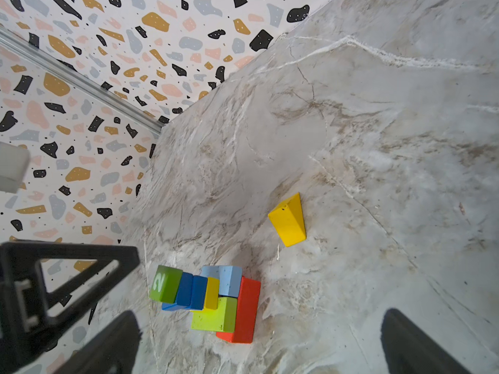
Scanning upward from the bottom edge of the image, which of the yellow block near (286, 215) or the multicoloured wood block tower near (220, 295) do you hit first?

the multicoloured wood block tower

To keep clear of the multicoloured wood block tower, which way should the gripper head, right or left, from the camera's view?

right

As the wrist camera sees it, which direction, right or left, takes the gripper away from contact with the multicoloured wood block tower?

right

